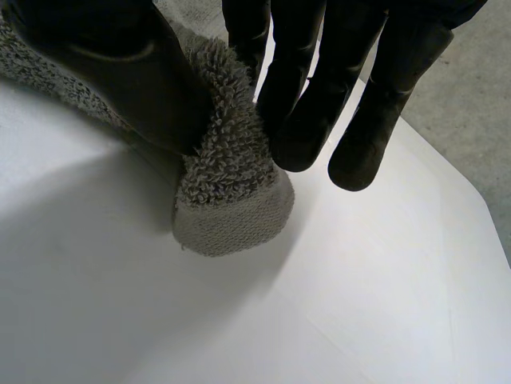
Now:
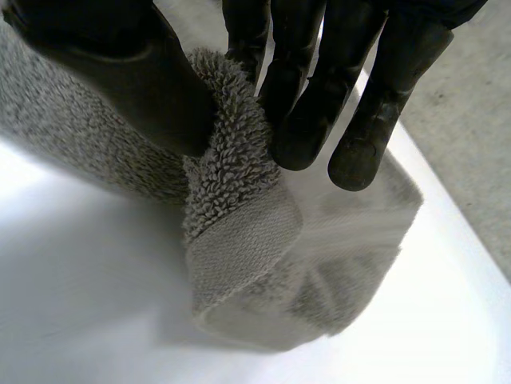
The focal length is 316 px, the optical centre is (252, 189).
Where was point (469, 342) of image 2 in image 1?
[415, 187]
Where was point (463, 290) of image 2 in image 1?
[401, 152]
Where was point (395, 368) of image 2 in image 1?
[351, 200]
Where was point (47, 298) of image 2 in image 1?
out of view
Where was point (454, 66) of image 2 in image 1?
out of view
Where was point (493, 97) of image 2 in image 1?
out of view
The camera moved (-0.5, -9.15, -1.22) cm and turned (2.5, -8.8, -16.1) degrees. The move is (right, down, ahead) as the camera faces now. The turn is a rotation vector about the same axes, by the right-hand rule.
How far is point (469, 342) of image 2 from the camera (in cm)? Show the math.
Same point in image 1: (415, 187)
Lens distortion: small
With the camera's turn undone = (415, 187) rotated by (-2.5, 8.8, 16.1) degrees = (474, 258)
Parallax in y = 258 - 342 = -84 px
Pixels from centre = 258 - 189 = 69 px
Depth = (focal length * move down - pixels from centre * move ahead) / parallax = (316 * (-9.15) - 69 * (-1.22)) / (-84) = (-2891.4 - (-84.18)) / (-84) = -2807.22 / (-84) = 33.4 cm
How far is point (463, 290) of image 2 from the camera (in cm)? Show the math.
Same point in image 1: (401, 152)
Lens distortion: small
With the camera's turn undone = (401, 152) rotated by (-2.5, 8.8, 16.1) degrees = (468, 217)
Parallax in y = 217 - 290 = -73 px
Pixels from centre = 217 - 189 = 28 px
Depth = (focal length * move down - pixels from centre * move ahead) / parallax = (316 * (-9.15) - 28 * (-1.22)) / (-73) = (-2891.4 - (-34.16)) / (-73) = -2857.24 / (-73) = 39.1 cm
